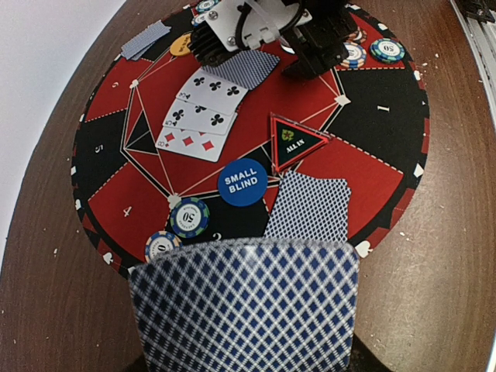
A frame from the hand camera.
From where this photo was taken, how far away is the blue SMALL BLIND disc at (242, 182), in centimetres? 24.6 cm
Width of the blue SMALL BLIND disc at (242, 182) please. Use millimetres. 48 mm
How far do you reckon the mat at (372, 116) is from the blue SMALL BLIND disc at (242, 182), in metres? 0.150 m
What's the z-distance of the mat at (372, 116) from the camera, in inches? 9.6 in
